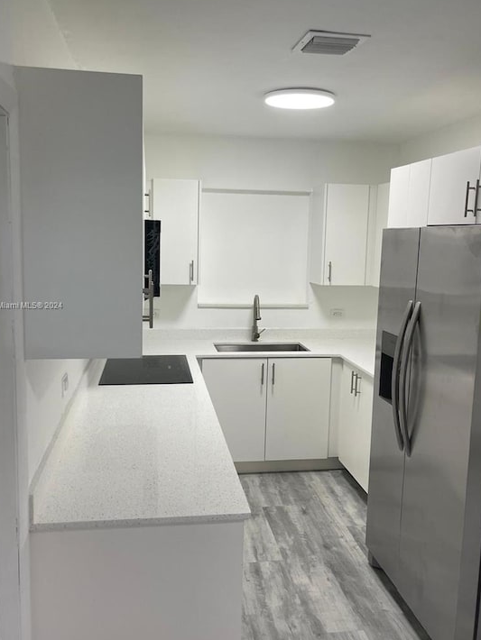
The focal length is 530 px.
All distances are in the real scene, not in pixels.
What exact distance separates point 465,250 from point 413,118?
67.6 inches

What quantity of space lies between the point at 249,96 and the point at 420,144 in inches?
64.6

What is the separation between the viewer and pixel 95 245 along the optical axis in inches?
62.5

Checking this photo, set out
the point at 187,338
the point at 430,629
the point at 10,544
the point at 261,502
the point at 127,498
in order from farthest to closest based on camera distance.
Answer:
the point at 187,338, the point at 261,502, the point at 430,629, the point at 127,498, the point at 10,544

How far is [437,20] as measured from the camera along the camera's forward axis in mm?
1856

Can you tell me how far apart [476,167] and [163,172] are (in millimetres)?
2397

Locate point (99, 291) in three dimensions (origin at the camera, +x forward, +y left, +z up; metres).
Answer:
(1.61, 0.43, 0.09)

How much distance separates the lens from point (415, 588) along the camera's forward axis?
2371mm

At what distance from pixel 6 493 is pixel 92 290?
23.9 inches

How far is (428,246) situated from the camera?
2.25 m

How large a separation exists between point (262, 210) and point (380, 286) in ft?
6.11

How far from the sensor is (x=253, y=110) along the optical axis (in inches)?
127

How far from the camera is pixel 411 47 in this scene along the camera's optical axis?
2113 millimetres

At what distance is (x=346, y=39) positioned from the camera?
6.67ft

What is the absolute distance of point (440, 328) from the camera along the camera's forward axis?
7.08 feet

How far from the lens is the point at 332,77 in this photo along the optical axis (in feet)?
8.24

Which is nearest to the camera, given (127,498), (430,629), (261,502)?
(127,498)

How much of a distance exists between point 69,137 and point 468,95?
2.24m

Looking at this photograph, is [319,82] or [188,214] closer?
[319,82]

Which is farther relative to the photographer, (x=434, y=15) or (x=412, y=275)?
(x=412, y=275)

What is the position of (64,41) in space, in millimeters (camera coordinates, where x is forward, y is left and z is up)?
(2135, 722, 1142)

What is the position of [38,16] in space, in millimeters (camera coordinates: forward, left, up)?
(1639, 638, 958)
